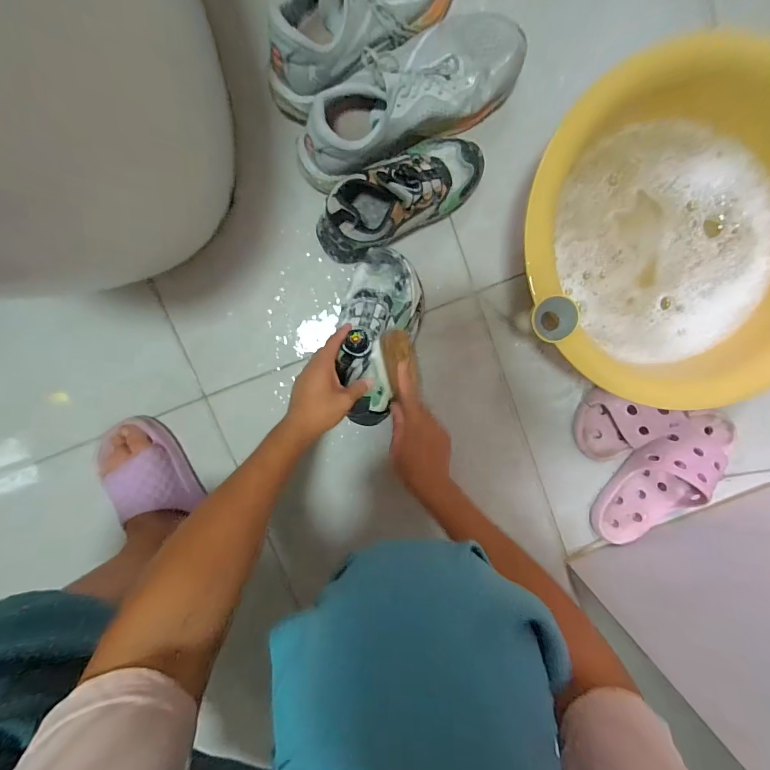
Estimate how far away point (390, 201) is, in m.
0.439
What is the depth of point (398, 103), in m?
0.412
